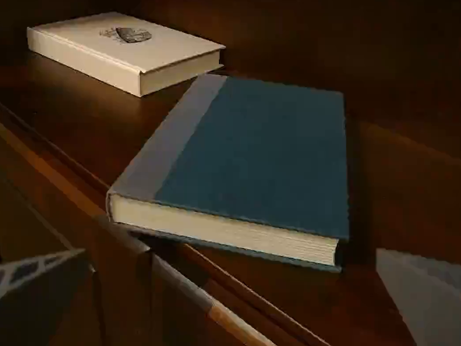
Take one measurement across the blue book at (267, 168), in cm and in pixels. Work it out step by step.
Real size: about 15.8 cm
Endpoints: (146, 144), (346, 184)
Apparent size = sqrt((346 - 146)^2 + (184 - 144)^2) = 204 px
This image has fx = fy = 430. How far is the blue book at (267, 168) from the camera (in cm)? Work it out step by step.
Distance from the camera = focal length * real size / apparent size = 430 * 15.8 / 204 = 33.3 cm
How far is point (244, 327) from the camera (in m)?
0.249
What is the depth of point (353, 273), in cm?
28.1
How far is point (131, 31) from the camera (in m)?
0.612
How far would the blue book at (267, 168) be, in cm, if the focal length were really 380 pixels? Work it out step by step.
Distance from the camera = focal length * real size / apparent size = 380 * 15.8 / 204 = 29.4 cm
